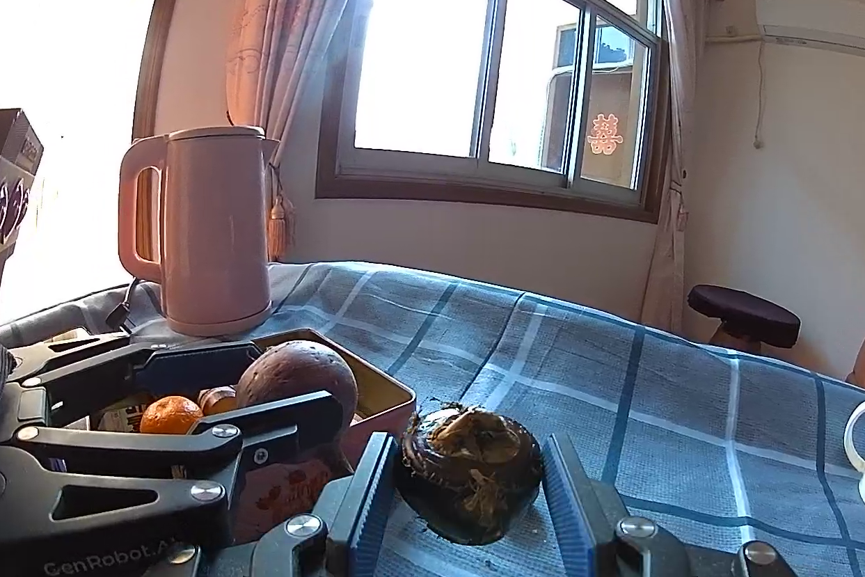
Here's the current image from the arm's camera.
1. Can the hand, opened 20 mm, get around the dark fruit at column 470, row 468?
No.
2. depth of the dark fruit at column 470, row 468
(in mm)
The camera is 107 mm from the dark fruit at column 470, row 468.
